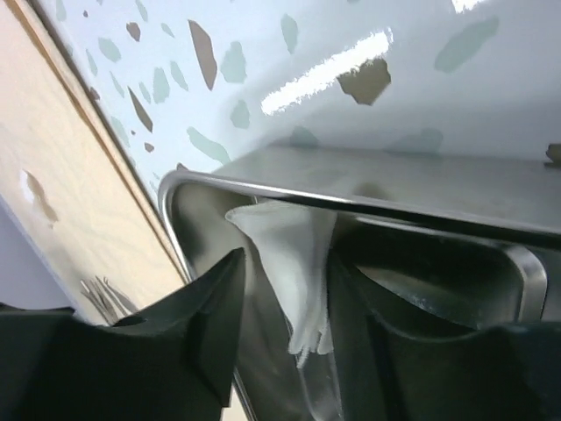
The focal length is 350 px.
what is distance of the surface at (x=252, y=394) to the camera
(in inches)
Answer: 7.5 in
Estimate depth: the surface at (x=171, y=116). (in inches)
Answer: 7.3 in
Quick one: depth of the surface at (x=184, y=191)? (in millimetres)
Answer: 125 mm
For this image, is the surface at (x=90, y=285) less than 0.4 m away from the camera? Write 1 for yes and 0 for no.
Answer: 0
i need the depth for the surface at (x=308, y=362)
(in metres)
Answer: 0.214 m
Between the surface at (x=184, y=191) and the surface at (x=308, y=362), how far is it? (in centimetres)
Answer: 14.3 cm
